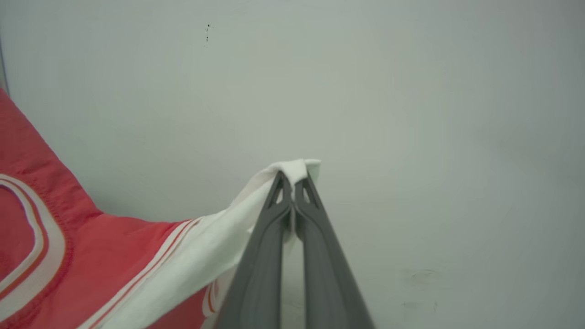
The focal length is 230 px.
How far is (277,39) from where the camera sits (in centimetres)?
47.1

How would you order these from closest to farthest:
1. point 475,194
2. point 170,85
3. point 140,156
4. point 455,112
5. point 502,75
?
point 502,75 → point 455,112 → point 475,194 → point 170,85 → point 140,156

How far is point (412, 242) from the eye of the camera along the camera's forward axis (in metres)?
0.52

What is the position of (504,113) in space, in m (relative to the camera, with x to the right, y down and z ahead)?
(0.346, -0.079, 0.348)

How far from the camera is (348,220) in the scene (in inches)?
21.58

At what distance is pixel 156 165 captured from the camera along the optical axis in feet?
2.13

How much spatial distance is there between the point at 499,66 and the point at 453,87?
0.07m

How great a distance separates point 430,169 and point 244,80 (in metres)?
0.45

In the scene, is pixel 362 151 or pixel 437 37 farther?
pixel 362 151

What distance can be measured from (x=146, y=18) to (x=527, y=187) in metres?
0.93

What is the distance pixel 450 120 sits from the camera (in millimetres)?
408

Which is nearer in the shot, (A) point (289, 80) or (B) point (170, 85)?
(A) point (289, 80)

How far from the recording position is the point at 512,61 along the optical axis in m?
0.31

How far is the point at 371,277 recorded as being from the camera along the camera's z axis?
1.895 ft

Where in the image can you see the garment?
[68, 269]

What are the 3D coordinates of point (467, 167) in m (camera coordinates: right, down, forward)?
(0.362, 0.011, 0.449)

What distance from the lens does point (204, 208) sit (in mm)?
649

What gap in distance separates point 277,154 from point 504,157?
0.47 m
